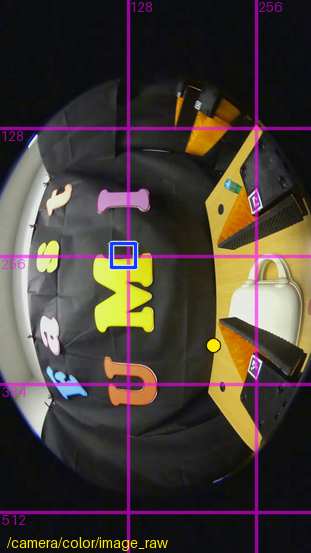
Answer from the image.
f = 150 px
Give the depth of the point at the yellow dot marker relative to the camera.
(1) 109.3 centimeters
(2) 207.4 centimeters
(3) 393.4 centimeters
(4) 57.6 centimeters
(4) 57.6 centimeters
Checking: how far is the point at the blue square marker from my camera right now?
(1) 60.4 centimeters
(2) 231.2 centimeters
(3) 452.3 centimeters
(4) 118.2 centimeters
(1) 60.4 centimeters
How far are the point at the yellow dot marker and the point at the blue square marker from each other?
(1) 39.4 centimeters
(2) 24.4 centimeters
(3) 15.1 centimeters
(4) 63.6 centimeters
(4) 63.6 centimeters
